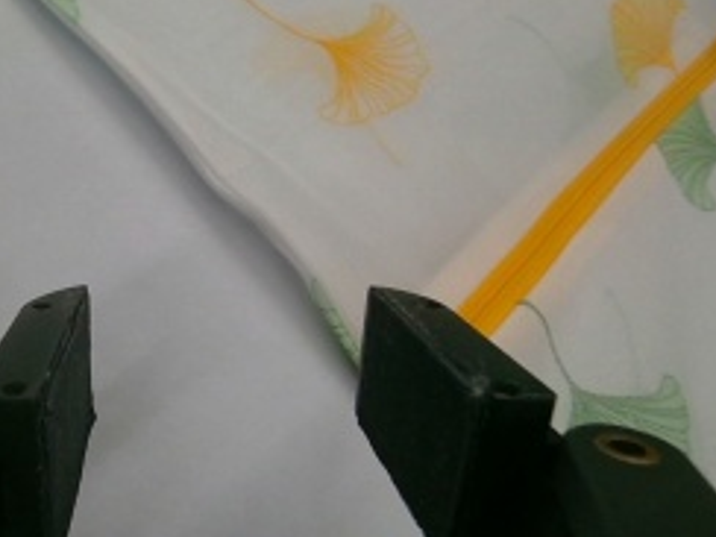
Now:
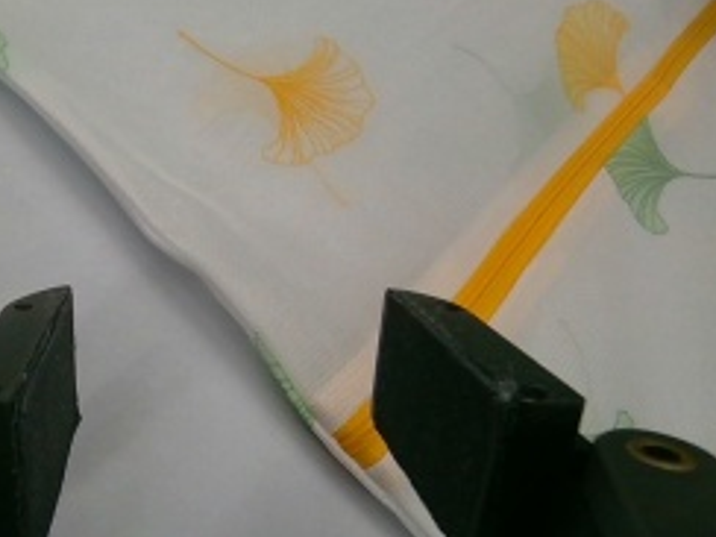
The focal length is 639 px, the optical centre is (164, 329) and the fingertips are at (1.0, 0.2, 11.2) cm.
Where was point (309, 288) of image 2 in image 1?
[363, 241]
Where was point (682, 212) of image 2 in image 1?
out of view
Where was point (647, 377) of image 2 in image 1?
[692, 346]
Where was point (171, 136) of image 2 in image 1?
[232, 90]
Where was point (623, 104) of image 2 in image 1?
[676, 82]
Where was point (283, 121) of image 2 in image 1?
[339, 82]
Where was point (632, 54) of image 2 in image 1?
[687, 33]
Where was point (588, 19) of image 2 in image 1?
out of view
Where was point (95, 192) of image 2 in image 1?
[158, 141]
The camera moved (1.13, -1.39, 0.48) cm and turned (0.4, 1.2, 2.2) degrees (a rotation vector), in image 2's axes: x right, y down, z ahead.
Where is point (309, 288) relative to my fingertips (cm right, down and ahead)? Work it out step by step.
Match in image 1: (363, 241)
Lens distortion: small
Without the rotation = (363, 241) rotated by (-0.4, -1.2, -2.2) degrees = (345, 239)
Disparity in y = 239 − 288 = -49 px
Pixels from centre = 239 − 329 = -90 px
Depth = (focal length × move down − pixels from centre × move ahead) / disparity = (639 × (-1.39) − (-90) × 0.48) / (-49) = (-888.21 − (-43.2)) / (-49) = -845.01 / (-49) = 17.2 cm
Right of the camera = (x − centre x) × depth / focal length = (309 − 164) × 17.2 / 639 = 3.9 cm
Down from the camera = (y − centre y) × depth / focal length = (288 − 329) × 17.2 / 639 = -1.1 cm
Offset = (right, down, depth) − fingertips = (3.9, -1.1, 17.2) − (1.0, 0.2, 11.2) = (2.9, -1.3, 6.0) cm
If I closed now, would that point be between the fingertips? no
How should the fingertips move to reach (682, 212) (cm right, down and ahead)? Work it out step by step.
Match in image 1: out of view, so can't triangulate
Estimated depth ≈ 22.2 cm
Right of the camera ≈ 18.2 cm
Down from the camera ≈ -4.1 cm
Offset = (right, down, depth) − fingertips = (18.2, -4.1, 22.2) − (1.0, 0.2, 11.2) = (17.2, -4.3, 11.0) cm
If I closed now, would that point be between the fingertips? no
